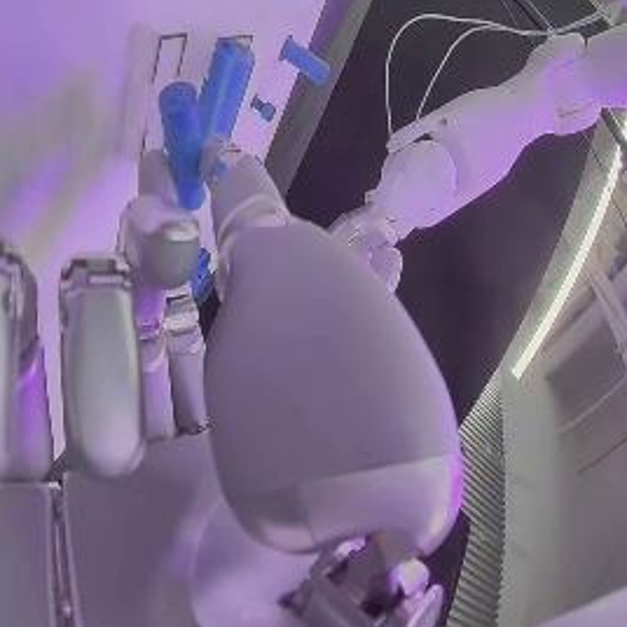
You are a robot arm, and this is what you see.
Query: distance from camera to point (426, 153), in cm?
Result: 38.0
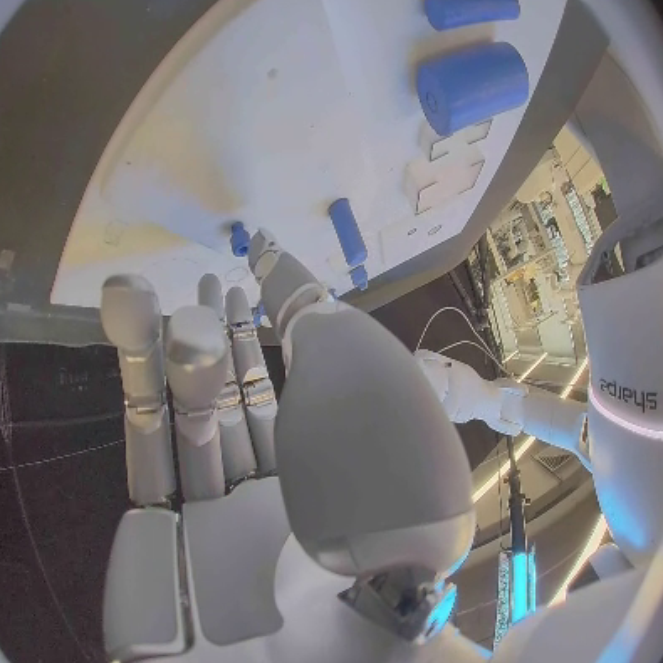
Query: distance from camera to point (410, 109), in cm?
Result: 11.2
